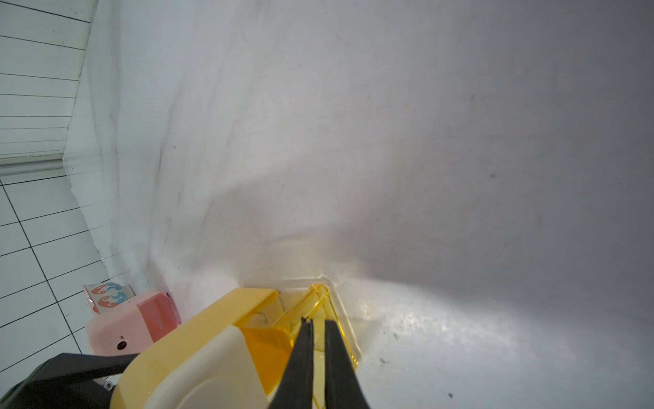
Q: Is the tray near <319, 304> further away from the camera than the spot at pixel <523, 251>?
A: Yes.
Q: What depth does the camera see the spot at pixel <366, 369> at?
A: 12.1cm.
Q: what's the gap in depth from the spot at pixel <384, 366> to the spot at pixel <171, 154>
A: 7.3cm.
Q: How far does the spot at pixel <206, 379> lie from the point of view of this shot?
A: 9.8cm.
Q: Find the distance between the spot at pixel <523, 251> and the tray near <319, 304>.
A: 8.5cm.
Q: how far away is the spot at pixel <494, 73> from the camera in this shot
A: 6.2cm.
